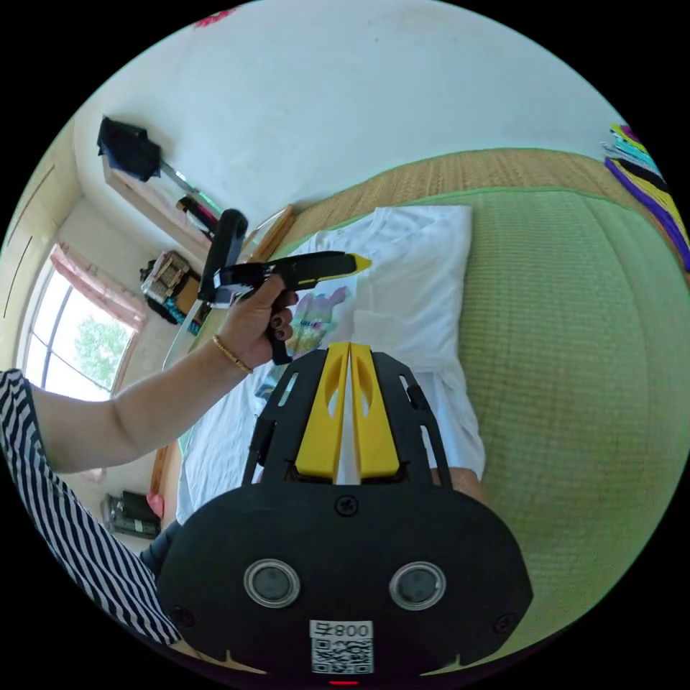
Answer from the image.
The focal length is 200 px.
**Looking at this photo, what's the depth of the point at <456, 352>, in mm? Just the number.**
191

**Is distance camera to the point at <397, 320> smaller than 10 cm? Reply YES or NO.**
NO.

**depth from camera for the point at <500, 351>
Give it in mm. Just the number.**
166

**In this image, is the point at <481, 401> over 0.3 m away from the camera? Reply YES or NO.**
NO.

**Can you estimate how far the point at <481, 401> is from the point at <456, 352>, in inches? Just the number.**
2.2

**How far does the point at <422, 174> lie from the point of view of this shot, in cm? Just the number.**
39.7

